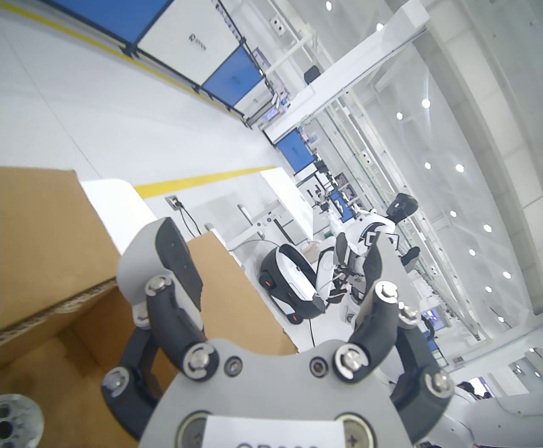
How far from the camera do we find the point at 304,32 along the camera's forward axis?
4709 mm

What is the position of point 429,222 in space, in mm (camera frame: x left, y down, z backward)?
(-4646, -70, -6006)

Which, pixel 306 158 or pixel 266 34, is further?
pixel 306 158

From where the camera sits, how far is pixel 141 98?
190.9cm

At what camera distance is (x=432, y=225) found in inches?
238.27

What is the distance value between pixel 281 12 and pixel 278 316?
6.467 metres

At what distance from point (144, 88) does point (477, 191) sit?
6935 mm

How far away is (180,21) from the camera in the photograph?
2159 mm

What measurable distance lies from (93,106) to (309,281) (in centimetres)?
219.2

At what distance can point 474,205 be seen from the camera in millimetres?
5030

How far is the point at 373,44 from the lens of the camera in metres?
3.827

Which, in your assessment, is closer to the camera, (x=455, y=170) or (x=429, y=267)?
(x=455, y=170)

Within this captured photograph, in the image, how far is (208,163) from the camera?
2.363 meters

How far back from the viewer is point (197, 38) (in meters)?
2.514

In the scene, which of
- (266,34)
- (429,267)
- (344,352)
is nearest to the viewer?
(344,352)

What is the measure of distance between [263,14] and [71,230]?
654.9cm

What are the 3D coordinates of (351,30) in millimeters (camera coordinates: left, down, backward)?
(-1786, -4695, -4585)

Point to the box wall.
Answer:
(43, 221)

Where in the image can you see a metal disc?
[17,424]
